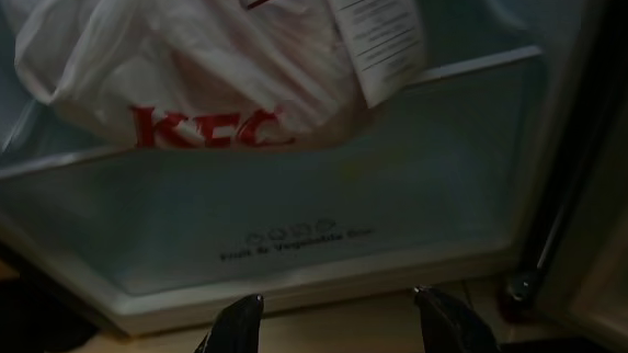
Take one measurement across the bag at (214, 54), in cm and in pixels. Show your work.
Actual size ≈ 17.5 cm
Endpoints: (15, 54), (346, 54)
Apparent size = 346 - 15 = 331 px
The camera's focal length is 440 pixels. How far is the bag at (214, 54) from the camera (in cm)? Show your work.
Distance = focal length * actual size / apparent size = 440 * 17.5 / 331 = 23.3 cm
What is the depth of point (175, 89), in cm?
26.7
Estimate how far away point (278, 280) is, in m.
0.518
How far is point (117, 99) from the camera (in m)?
0.260
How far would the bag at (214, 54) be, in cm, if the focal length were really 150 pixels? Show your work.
Distance = focal length * actual size / apparent size = 150 * 17.5 / 331 = 7.9 cm
